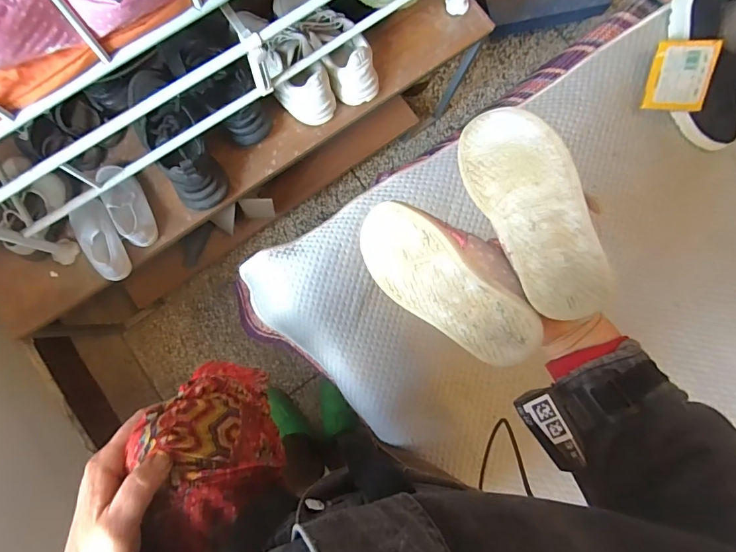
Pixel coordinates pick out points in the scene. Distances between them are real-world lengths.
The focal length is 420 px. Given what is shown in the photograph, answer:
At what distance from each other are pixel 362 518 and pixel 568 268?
21.8cm

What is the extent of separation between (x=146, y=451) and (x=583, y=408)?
35.8 cm

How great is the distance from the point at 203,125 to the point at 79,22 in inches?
13.17

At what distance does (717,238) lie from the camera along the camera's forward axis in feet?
2.746

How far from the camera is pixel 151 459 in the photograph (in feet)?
0.998

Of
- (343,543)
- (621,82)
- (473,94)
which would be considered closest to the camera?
(343,543)

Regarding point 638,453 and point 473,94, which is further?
point 473,94

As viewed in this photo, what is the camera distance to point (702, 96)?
0.779 metres

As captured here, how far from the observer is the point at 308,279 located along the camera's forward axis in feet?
2.355

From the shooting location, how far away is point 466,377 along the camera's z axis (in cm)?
73.9

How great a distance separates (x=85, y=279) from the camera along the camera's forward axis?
0.816m

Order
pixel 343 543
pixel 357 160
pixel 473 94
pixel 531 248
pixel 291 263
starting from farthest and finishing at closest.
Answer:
pixel 473 94
pixel 357 160
pixel 291 263
pixel 531 248
pixel 343 543

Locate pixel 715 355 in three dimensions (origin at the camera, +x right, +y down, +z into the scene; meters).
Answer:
(0.612, 0.139, 0.813)

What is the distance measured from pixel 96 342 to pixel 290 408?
0.627 m

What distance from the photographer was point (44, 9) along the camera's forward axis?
0.360m

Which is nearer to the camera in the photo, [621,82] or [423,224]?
[423,224]

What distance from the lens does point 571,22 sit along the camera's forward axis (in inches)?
62.40

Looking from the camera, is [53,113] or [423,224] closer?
[423,224]

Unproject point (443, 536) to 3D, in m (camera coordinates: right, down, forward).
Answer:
(0.034, 0.124, 0.210)

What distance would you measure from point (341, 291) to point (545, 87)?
567 mm

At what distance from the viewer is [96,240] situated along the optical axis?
74.2 centimetres

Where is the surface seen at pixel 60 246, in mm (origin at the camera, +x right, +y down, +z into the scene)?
(-609, -58, 770)

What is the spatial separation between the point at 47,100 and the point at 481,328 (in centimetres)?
54.8
